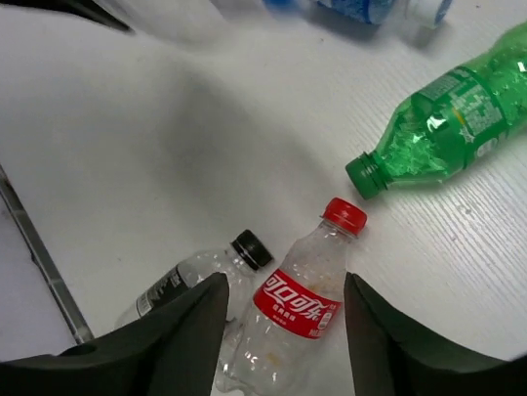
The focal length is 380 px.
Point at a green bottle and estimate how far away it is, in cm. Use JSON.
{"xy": [514, 86], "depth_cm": 23.0}
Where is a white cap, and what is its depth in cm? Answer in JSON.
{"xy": [428, 13], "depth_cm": 26.0}
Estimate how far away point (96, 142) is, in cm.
38.8
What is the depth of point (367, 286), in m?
0.13
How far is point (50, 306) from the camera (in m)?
0.38
